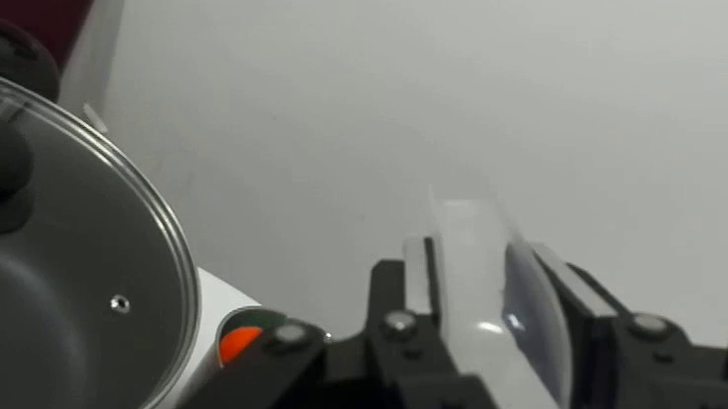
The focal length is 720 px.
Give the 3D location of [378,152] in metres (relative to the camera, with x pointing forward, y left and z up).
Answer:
(0.880, -0.017, 0.064)

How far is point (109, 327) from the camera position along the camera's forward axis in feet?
1.033

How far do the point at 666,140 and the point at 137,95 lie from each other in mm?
800

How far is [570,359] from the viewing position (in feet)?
0.483

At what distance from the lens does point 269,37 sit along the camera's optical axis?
986 millimetres

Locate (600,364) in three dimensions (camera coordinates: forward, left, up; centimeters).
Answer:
(13.6, -4.4, -3.0)

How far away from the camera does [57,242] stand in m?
0.325

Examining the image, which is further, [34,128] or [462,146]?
[462,146]

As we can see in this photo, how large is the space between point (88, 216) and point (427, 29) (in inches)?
22.47

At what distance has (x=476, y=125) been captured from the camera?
2.644 feet

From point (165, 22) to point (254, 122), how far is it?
0.847 ft

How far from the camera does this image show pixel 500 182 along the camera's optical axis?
0.790 m

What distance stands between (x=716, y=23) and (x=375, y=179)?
0.396m

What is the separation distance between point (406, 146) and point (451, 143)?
0.192ft

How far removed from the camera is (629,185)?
71.4 centimetres

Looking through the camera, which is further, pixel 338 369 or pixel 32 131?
pixel 32 131

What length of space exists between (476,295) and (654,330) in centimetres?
3.9

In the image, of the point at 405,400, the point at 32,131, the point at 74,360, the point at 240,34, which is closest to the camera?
the point at 405,400

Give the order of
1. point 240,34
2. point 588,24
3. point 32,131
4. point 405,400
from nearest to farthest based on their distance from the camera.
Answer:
point 405,400
point 32,131
point 588,24
point 240,34

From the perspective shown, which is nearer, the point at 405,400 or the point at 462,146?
the point at 405,400

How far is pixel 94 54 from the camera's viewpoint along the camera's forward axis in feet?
3.995

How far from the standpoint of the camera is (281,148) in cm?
96.8

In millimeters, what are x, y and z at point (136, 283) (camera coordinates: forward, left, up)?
(347, 110, -38)
